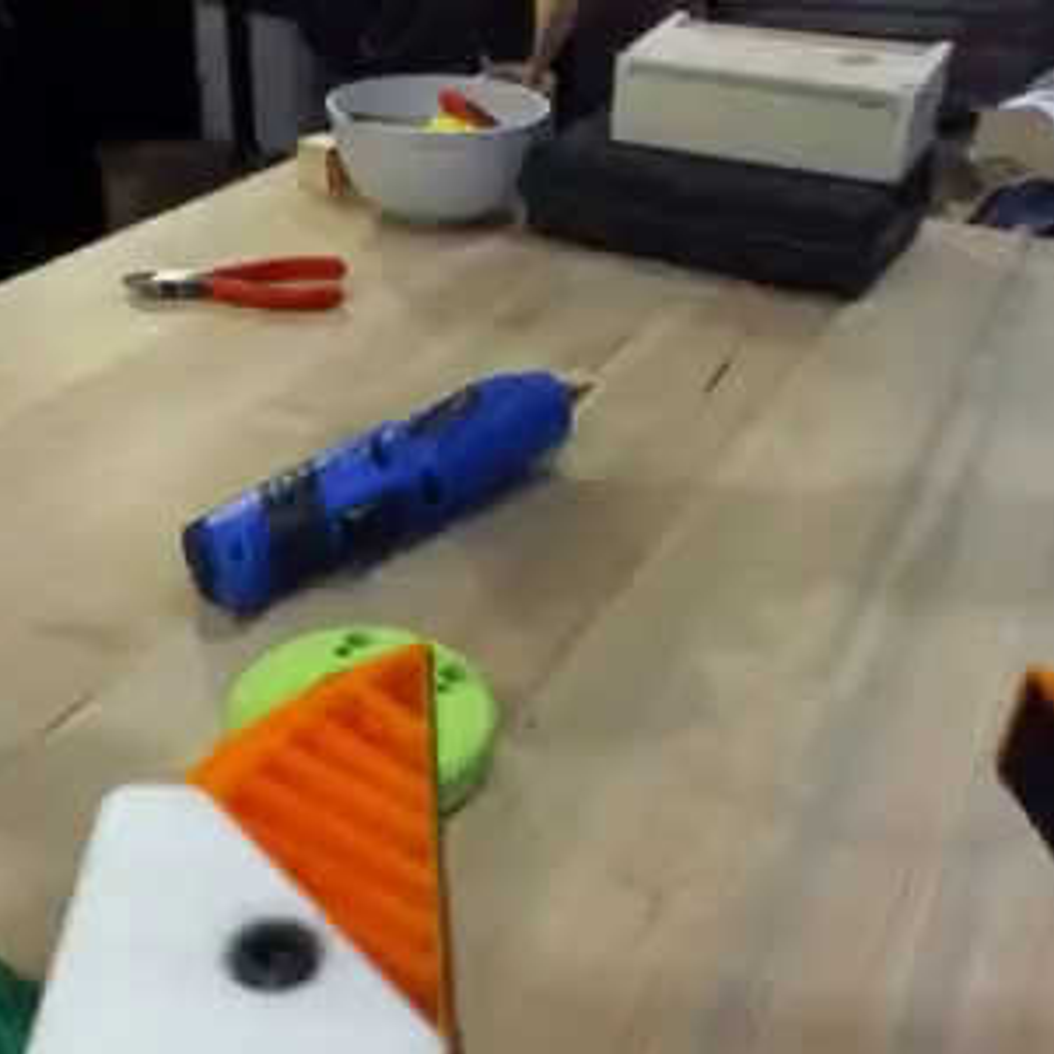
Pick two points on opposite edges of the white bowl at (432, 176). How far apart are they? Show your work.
Real size ≈ 12.2 cm
Opposite edges: (341, 148), (527, 148)
Size in pixels = 527 − 341 = 186 px
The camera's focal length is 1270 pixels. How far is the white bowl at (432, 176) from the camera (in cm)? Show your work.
Depth = focal length × real size / size in pixels = 1270 × 12.2 / 186 = 83.3 cm
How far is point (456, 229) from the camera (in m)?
0.877
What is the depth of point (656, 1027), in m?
0.345
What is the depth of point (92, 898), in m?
0.136
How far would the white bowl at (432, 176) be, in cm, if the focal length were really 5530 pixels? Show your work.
Depth = focal length × real size / size in pixels = 5530 × 12.2 / 186 = 362.7 cm
